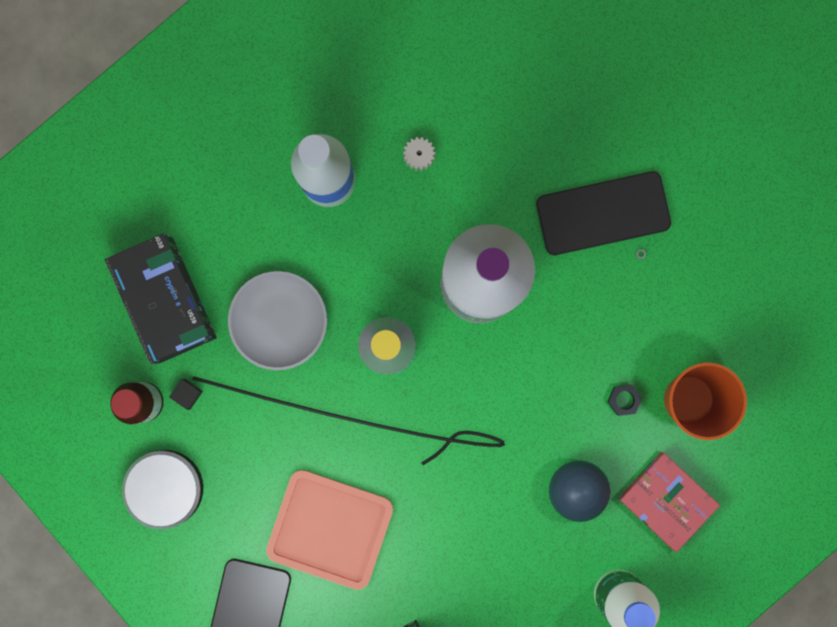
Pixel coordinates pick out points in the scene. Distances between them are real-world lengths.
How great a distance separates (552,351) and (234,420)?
360 mm

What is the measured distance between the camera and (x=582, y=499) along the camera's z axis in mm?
1630

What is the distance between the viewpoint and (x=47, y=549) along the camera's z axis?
2590 mm

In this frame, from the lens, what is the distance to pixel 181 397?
1677mm

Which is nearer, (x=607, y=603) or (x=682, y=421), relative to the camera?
(x=607, y=603)

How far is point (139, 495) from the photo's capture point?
1.663 meters

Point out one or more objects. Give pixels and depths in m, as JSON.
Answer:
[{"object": "bottle", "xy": [323, 170], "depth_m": 1.520}, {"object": "gear", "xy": [418, 148], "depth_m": 1.692}]

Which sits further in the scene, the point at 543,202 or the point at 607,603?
the point at 543,202

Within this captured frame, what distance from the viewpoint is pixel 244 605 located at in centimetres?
168.4

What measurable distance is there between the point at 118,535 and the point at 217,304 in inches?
10.91

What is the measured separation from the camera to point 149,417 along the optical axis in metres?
1.652

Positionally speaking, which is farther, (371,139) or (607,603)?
(371,139)

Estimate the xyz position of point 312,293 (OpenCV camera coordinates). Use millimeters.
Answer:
(-117, -22, 1688)

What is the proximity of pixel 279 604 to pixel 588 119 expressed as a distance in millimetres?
638

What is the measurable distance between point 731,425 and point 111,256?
68.0cm

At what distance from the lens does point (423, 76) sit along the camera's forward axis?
1.715m

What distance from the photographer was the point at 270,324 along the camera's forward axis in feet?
5.579

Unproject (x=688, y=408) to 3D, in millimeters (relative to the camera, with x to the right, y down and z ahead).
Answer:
(299, 105, 1696)
